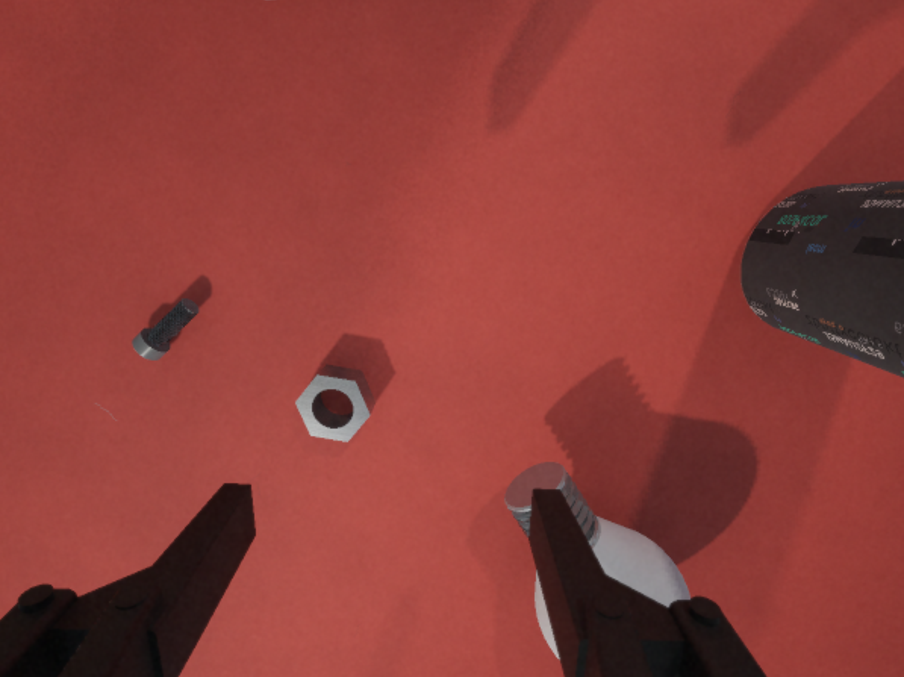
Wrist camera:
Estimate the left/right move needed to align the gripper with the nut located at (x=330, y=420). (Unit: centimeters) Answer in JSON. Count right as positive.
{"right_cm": -3.3}
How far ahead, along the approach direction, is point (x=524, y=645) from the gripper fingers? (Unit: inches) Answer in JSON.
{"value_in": 3.4}
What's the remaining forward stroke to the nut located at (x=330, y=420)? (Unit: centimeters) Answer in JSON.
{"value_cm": 8.5}
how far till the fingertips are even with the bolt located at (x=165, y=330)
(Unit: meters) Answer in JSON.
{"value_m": 0.085}
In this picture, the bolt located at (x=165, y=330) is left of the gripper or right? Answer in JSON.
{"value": "left"}
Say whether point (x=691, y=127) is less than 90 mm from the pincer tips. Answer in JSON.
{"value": false}
